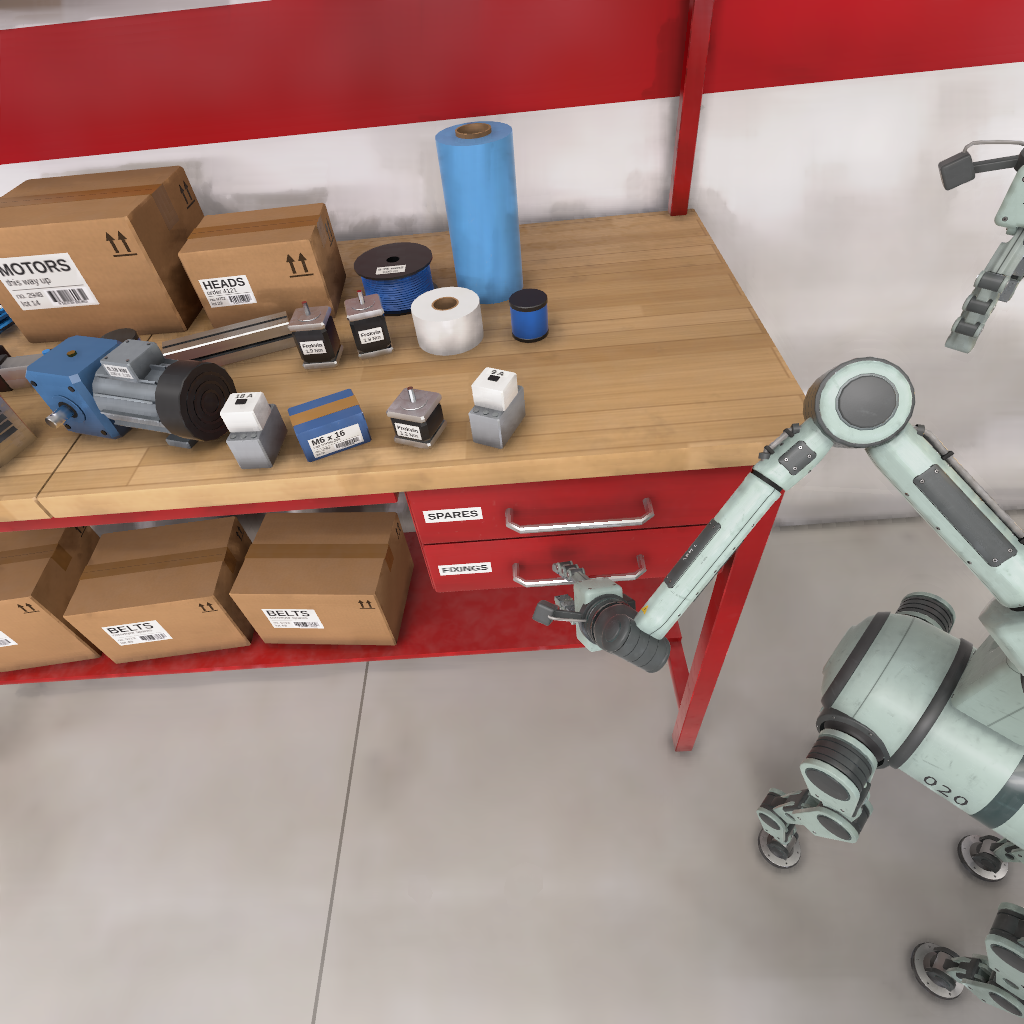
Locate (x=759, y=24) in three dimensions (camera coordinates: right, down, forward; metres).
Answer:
(0.439, -0.864, 1.067)

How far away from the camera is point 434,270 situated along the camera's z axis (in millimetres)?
1173

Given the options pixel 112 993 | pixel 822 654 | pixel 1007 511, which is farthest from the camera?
pixel 1007 511

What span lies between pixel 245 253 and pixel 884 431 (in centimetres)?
95.3

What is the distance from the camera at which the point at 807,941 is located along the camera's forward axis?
4.260 ft

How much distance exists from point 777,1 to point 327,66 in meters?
0.802

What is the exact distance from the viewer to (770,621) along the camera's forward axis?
1831mm

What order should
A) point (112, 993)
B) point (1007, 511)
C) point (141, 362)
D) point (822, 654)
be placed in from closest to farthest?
1. point (141, 362)
2. point (112, 993)
3. point (822, 654)
4. point (1007, 511)

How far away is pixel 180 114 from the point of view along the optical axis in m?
1.144

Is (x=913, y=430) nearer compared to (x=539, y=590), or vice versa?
(x=913, y=430)

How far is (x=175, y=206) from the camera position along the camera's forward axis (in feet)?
3.510

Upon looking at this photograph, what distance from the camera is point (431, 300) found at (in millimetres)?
968

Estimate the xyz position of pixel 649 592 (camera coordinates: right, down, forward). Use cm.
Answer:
(38.8, 22.7, 169.9)

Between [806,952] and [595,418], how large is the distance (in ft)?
4.173

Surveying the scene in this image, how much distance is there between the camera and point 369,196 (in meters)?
1.260

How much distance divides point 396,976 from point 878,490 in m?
1.913

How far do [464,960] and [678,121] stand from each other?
5.864ft

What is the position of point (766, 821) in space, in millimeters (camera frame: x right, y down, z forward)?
(543, 661, 1285)

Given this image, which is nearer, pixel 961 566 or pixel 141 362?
pixel 141 362

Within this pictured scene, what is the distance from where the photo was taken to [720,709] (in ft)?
5.442

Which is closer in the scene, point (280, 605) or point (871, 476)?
point (280, 605)

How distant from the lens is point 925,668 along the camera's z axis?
3.160 feet

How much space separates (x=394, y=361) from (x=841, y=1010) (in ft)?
5.039
